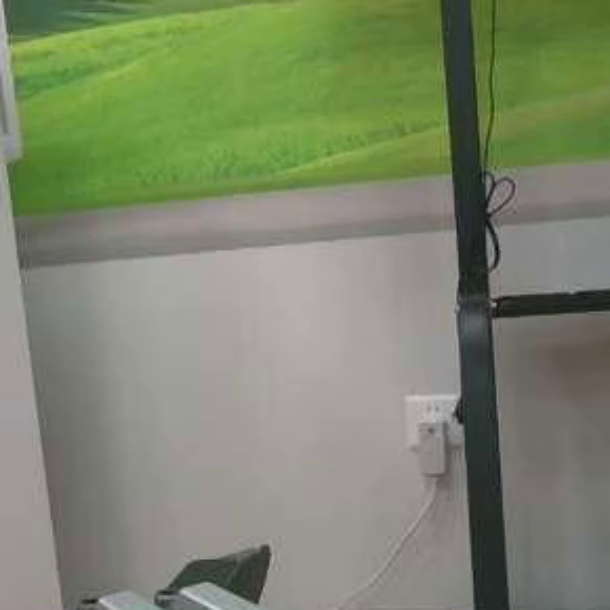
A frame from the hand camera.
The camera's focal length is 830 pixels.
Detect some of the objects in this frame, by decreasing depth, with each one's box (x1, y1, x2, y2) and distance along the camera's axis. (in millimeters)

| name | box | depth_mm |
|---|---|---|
| white wall socket | [406, 395, 463, 450] | 1321 |
| white power plug | [416, 421, 448, 477] | 1293 |

